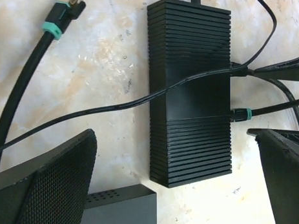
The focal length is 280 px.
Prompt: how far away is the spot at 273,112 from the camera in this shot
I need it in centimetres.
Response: roughly 28.5 centimetres

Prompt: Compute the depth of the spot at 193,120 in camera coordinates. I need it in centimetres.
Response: roughly 21.4 centimetres

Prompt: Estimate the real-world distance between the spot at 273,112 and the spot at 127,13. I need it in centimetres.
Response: roughly 18.2 centimetres

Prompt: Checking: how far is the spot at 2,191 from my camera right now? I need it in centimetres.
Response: roughly 7.5 centimetres

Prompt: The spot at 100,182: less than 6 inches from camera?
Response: no

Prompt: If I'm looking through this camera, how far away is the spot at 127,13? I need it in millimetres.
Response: roughly 213 millimetres

